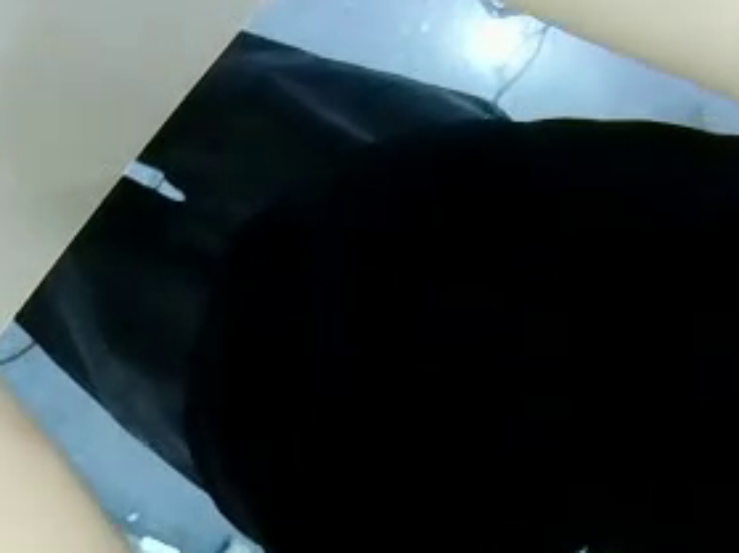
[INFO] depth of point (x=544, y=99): 216.9 cm
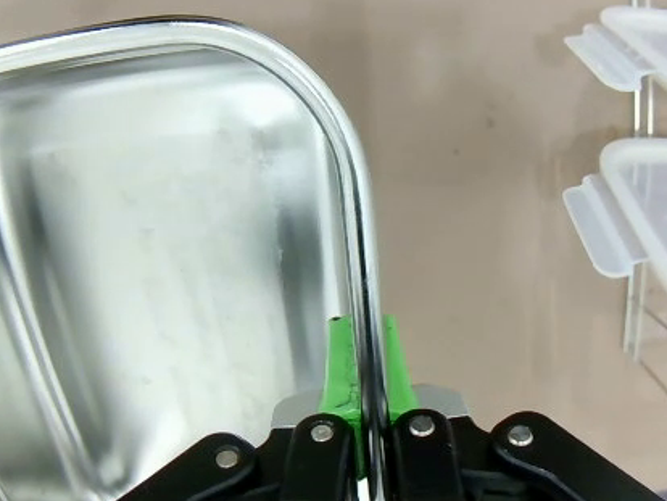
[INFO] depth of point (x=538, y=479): 9.2 cm
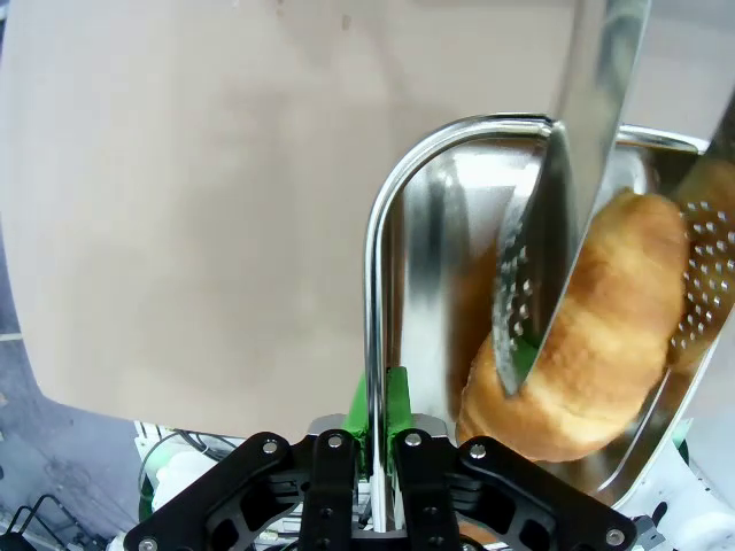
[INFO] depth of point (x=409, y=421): 11.6 cm
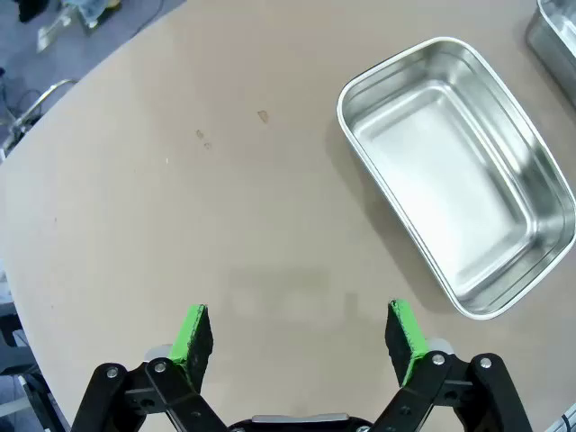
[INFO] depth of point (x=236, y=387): 24.6 cm
